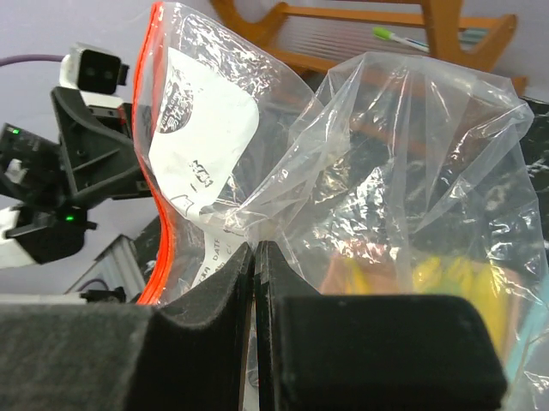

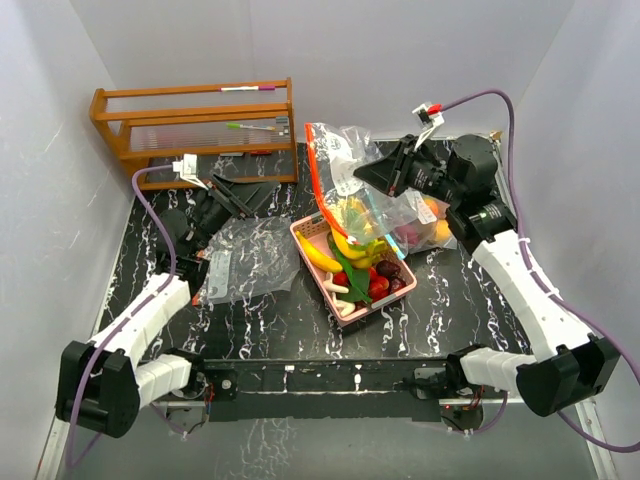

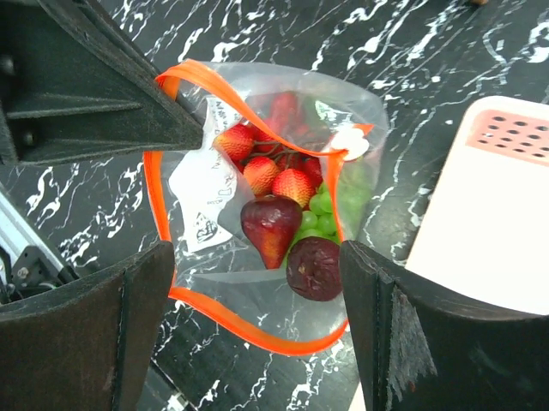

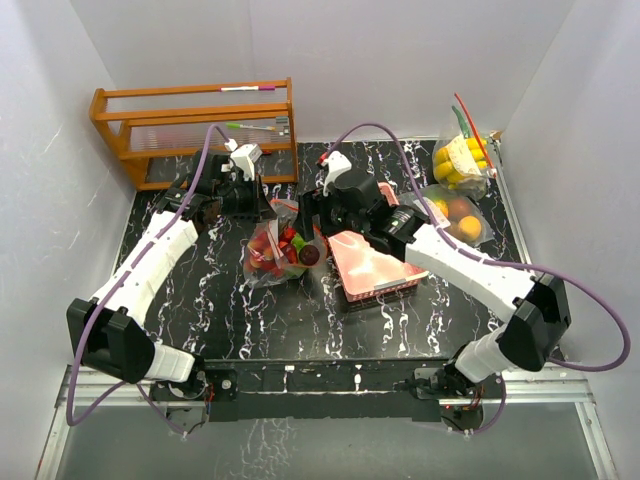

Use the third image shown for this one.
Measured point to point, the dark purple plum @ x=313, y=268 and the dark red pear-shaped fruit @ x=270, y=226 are 1.8 in apart.
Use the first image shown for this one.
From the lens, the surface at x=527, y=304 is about 15.0 in away.
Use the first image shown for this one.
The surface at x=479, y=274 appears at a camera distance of 16.0 in.
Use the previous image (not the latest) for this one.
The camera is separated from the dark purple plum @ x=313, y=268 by 9.5 in.
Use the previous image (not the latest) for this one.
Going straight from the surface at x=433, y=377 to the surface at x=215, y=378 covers 14.2 in.
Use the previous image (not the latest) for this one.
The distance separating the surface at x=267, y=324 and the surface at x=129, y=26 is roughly 18.2 in.
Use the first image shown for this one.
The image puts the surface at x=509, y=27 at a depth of 16.7 in.
